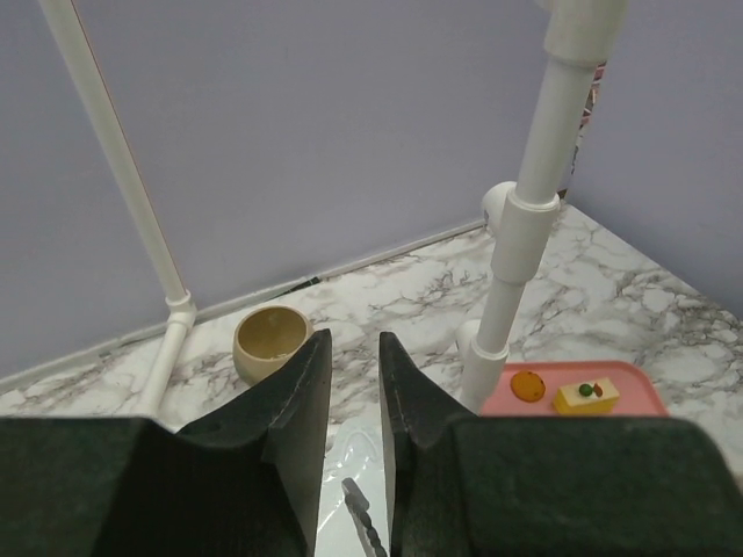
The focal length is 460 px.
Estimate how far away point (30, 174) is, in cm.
46.8
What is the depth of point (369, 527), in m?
0.441
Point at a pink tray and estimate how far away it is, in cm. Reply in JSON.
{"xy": [639, 395], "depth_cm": 55.7}
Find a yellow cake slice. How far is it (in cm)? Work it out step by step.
Position in the image: (571, 403)
Edge pixels: (553, 404), (618, 393)
Size in the image = √((618 - 553)² + (404 - 393)²) = 66 px
True size ≈ 7.3 cm
Depth = focal length × true size / size in the image = 460 × 7.3 / 66 = 50.9 cm
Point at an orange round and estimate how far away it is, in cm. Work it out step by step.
Position in the image: (527, 385)
Edge pixels: (520, 371), (534, 400)
Size in the image = √((534 - 520)² + (400 - 371)²) = 32 px
True size ≈ 3.9 cm
Depth = focal length × true size / size in the image = 460 × 3.9 / 32 = 56.1 cm
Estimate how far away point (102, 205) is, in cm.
52.0
